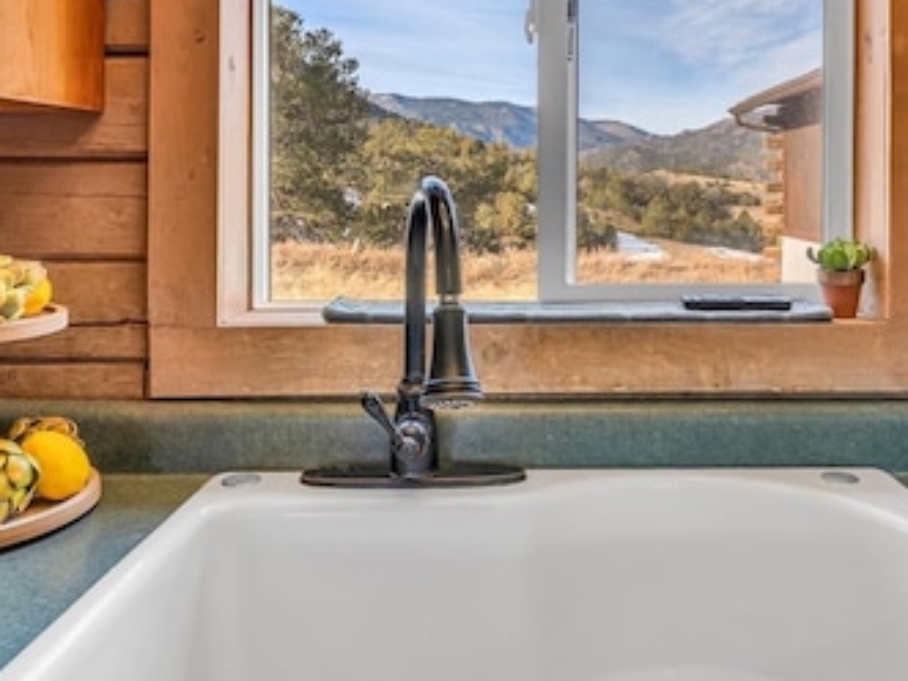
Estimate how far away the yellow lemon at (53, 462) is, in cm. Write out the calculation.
Edges: (40, 430), (62, 501)
True size ~ 8.5 cm
Size in pixels = sqrt((62 - 40)**2 + (501 - 430)**2) = 74 px
Focal length ~ 860 px
Depth = focal length * true size / size in pixels = 860 * 8.5 / 74 = 98.8 cm
